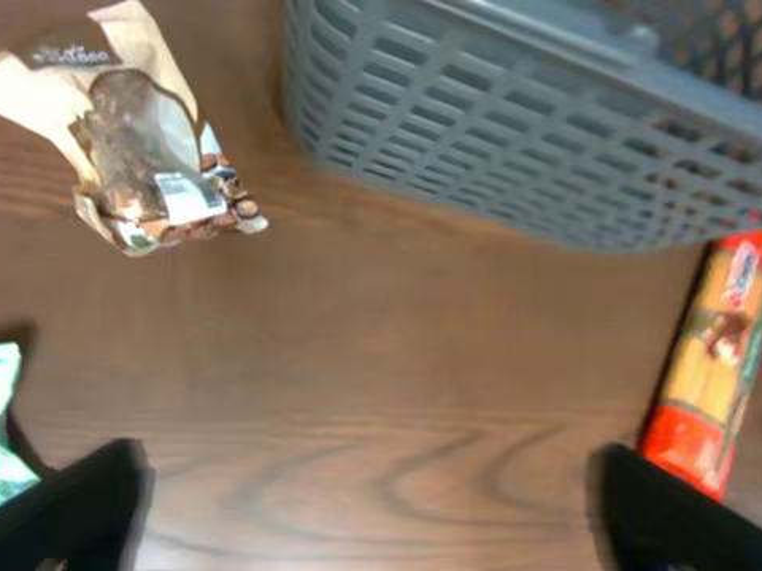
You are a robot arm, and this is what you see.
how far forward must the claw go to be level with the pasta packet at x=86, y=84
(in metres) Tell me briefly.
Estimated 0.33 m.
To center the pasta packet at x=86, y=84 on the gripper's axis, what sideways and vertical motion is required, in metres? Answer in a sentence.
It's 0.21 m to the left and 0.04 m up in the gripper's frame.
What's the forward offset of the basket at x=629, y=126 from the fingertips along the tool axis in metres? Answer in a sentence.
The basket at x=629, y=126 is 0.20 m ahead.
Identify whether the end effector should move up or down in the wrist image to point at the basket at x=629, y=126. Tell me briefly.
Should be up.
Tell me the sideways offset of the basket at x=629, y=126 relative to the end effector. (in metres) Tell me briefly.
Approximately 0.13 m to the right.
